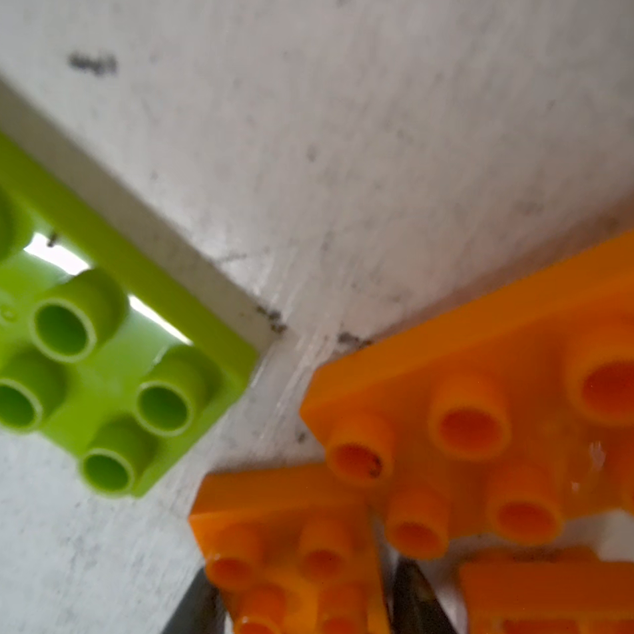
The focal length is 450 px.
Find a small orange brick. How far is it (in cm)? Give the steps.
Location: (298, 601)
Endpoints: (231, 617), (383, 594)
Apparent size = √((383 − 231)² + (617 − 594)²) = 154 px
True size ≈ 2.9 cm
Depth = focal length × true size ÷ apparent size = 450 × 2.9 ÷ 154 = 8.5 cm
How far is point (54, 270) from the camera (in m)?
0.06
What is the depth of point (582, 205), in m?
0.06
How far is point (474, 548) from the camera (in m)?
0.09
